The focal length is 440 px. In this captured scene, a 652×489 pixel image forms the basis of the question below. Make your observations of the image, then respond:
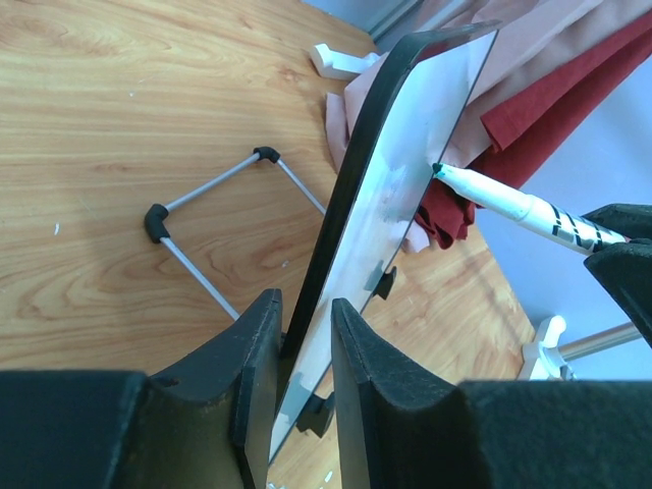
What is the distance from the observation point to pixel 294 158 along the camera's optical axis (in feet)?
1.386

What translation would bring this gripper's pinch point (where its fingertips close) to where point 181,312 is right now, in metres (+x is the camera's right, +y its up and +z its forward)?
(-0.076, -0.019, 0.102)

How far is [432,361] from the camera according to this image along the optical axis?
1.466ft

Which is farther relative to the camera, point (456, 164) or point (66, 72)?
point (456, 164)

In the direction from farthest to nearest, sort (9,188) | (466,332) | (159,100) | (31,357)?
1. (466,332)
2. (159,100)
3. (9,188)
4. (31,357)

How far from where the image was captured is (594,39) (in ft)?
1.287

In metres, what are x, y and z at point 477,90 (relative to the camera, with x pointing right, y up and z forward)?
(0.143, 0.146, 0.424)

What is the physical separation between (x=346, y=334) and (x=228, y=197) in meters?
0.241

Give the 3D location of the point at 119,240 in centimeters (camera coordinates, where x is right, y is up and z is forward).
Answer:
(-11.6, 0.2, 24.1)

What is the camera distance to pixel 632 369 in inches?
30.11

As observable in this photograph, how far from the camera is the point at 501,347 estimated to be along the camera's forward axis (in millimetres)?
605

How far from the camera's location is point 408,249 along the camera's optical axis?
50.3 centimetres

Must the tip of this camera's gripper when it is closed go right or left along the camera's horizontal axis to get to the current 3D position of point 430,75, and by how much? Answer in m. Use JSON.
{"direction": "right", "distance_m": 0.036}

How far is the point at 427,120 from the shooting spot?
0.496ft

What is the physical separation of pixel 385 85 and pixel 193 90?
0.964 feet

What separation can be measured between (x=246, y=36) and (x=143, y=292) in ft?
1.083

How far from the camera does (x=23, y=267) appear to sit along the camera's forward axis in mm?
197

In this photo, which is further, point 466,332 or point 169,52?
point 466,332

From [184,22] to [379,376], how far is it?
0.400m

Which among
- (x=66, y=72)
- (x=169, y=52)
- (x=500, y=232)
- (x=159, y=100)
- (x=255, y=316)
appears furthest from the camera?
(x=500, y=232)

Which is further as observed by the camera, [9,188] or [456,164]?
[456,164]

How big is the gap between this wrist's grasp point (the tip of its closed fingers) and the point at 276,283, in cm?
17.7

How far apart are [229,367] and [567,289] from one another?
830mm

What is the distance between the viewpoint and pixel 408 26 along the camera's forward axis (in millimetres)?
805

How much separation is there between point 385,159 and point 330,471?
235mm

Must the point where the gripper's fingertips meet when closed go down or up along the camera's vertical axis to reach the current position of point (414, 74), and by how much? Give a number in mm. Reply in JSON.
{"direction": "up", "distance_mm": 61}

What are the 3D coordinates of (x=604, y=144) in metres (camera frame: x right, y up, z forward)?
(0.445, 0.160, 0.718)
